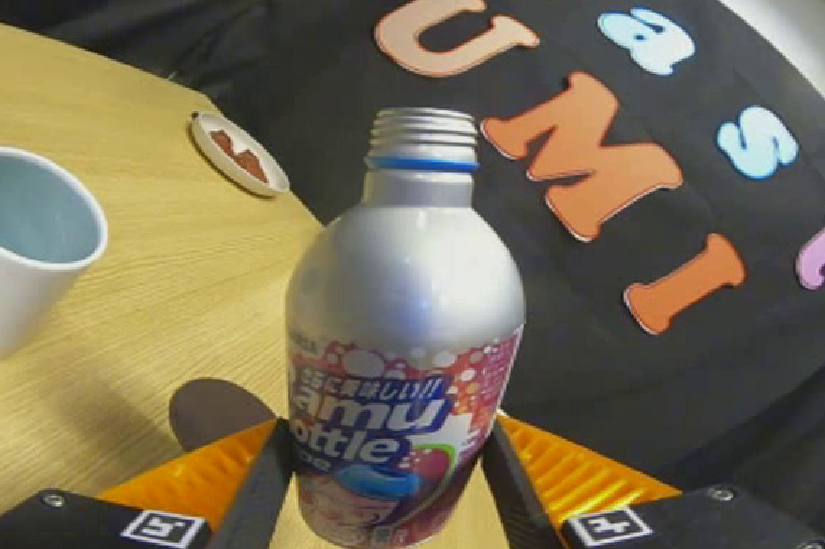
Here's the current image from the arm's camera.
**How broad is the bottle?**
~6.2cm

